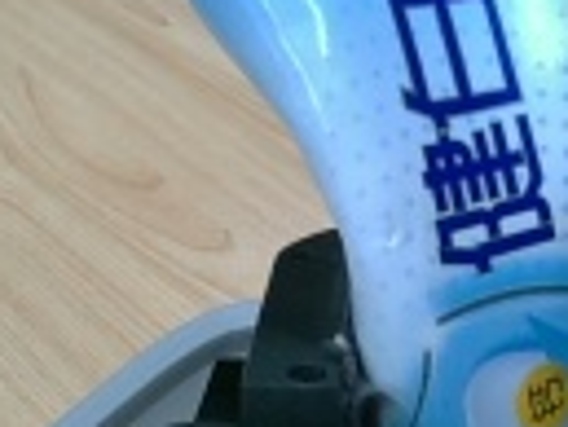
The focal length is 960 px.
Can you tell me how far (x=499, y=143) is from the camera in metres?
0.080

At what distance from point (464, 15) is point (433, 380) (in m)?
0.031

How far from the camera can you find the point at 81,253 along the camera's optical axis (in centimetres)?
33.5

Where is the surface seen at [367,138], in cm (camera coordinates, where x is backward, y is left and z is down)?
(-8.1, -0.7, -0.6)

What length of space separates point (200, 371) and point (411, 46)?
0.328ft

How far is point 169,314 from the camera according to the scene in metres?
0.312

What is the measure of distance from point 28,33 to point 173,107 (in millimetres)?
86

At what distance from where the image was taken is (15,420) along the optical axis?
0.970 ft

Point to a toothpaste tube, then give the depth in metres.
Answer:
(424, 81), 0.080 metres

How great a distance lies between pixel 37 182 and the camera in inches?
14.28

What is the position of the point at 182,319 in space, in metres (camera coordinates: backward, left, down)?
(-0.311, 0.031, 0.034)

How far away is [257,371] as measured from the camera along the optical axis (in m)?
0.079

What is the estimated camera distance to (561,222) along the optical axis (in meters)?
0.081

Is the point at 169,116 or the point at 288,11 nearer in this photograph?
the point at 288,11

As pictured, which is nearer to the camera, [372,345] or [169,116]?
[372,345]

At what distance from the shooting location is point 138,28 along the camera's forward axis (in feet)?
1.360

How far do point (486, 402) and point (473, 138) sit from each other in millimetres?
23
